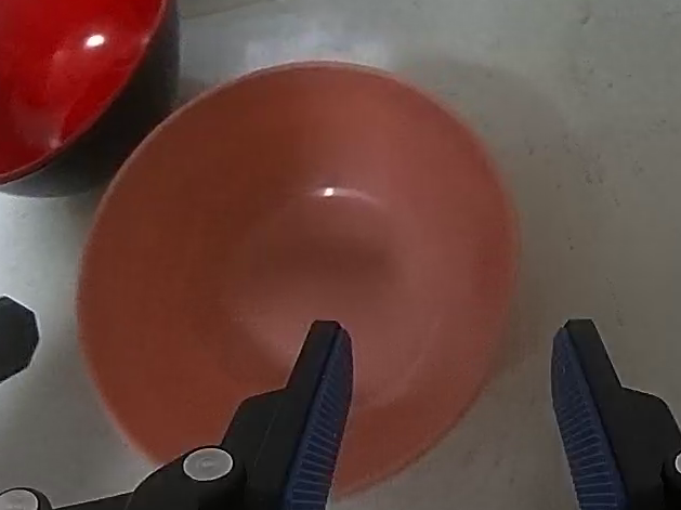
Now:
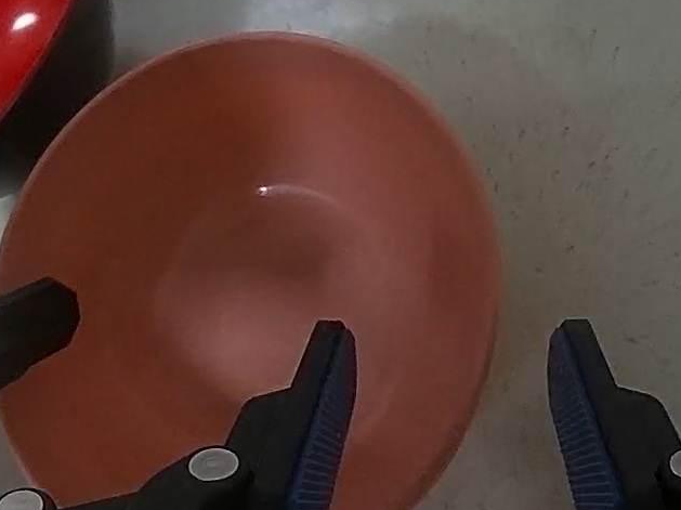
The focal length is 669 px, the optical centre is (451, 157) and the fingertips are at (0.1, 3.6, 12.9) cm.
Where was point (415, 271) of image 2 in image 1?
[451, 266]
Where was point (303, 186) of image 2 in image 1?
[361, 191]
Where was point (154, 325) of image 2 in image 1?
[225, 309]
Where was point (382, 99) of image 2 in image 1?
[427, 119]
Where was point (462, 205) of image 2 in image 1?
[494, 209]
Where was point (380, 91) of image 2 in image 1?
[425, 112]
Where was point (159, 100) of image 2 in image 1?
[233, 114]
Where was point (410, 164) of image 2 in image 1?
[451, 170]
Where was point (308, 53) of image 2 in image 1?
[360, 79]
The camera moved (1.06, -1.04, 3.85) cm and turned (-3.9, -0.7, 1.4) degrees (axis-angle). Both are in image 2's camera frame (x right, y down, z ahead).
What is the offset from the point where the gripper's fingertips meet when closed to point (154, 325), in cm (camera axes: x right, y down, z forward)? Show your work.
Match in image 1: (225, 309)
Lens distortion: too large to triangulate
Estimated depth ≈ 16.7 cm
Right of the camera ≈ -8.2 cm
Down from the camera ≈ 4.6 cm
From the fingertips = (right, down, depth) − fingertips = (-8.2, 4.6, 16.7) − (0.1, 3.6, 12.9) = (-8.3, 1.0, 3.8) cm
Between the fingers? no
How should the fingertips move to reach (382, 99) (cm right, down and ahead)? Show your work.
Match in image 1: (427, 119)
Lens distortion: small
With the camera's turn undone = (427, 119) rotated by (3.9, 0.7, -1.4) degrees = (434, 74)
Shift in x = 434 − 382 = 52 px
Pixels from centre = 434 − 451 = -17 px
Depth = (focal length × move right − pixels from centre × move ahead) / shift = (669 × 1.06 − (-17) × 3.85) / 52 = (709.14 − (-65.45)) / 52 = 774.59 / 52 = 14.9 cm
Right of the camera = (x − centre x) × depth / focal length = (382 − 451) × 14.9 / 669 = -1.5 cm
Down from the camera = (y − centre y) × depth / focal length = (99 − 157) × 14.9 / 669 = -1.3 cm
From the fingertips = (right, down, depth) − fingertips = (-1.5, -1.3, 14.9) − (0.1, 3.6, 12.9) = (-1.6, -4.9, 2.0) cm
Between the fingers? no
